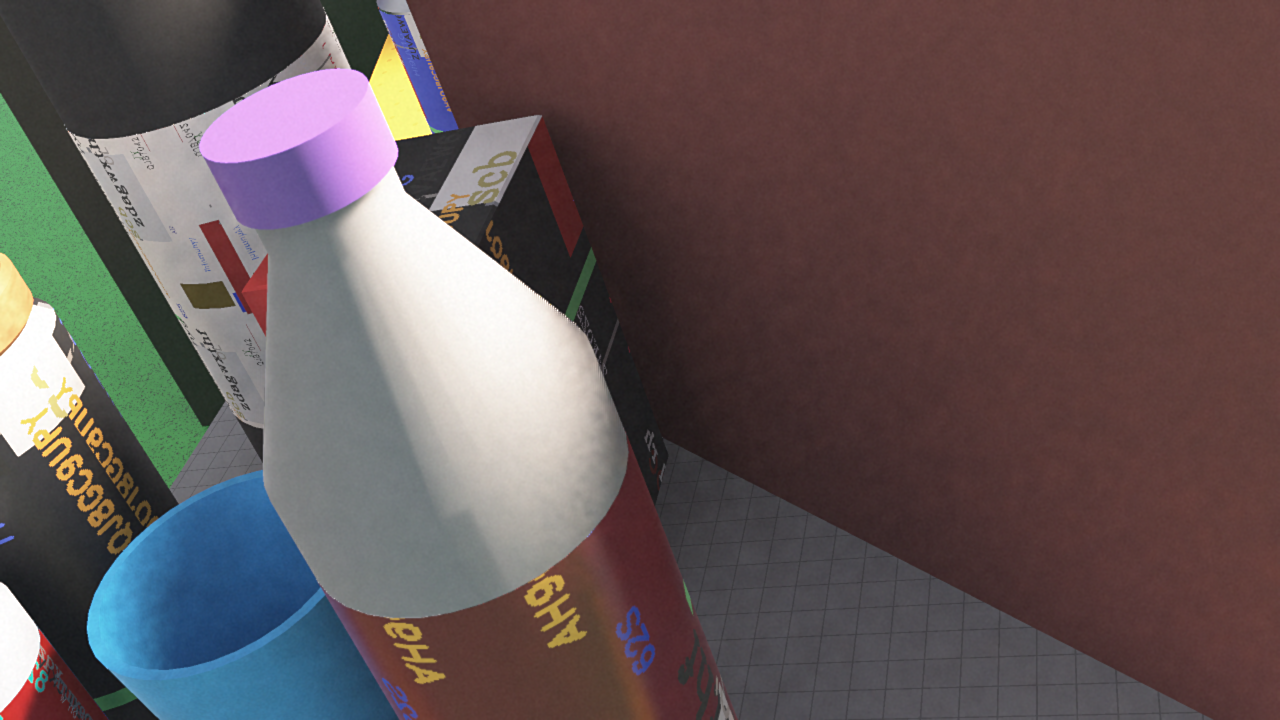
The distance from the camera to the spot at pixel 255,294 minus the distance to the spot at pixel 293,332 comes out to 5.1in.
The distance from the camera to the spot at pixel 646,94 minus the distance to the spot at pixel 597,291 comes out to -2.5in.
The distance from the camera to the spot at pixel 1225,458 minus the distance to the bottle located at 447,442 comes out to 1.7in.
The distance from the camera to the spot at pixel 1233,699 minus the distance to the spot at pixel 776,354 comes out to -2.6in.
